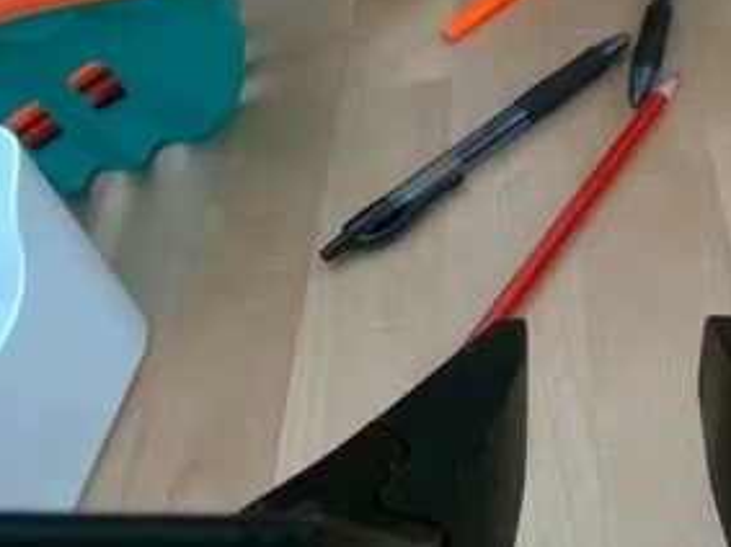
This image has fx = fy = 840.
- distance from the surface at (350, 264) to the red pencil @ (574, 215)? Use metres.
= 0.079
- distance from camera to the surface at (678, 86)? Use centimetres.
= 29.2
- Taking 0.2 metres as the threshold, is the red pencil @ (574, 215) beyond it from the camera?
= yes
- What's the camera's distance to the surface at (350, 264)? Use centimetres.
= 29.6
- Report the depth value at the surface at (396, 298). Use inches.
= 11.0
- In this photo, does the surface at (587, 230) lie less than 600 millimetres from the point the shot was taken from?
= yes
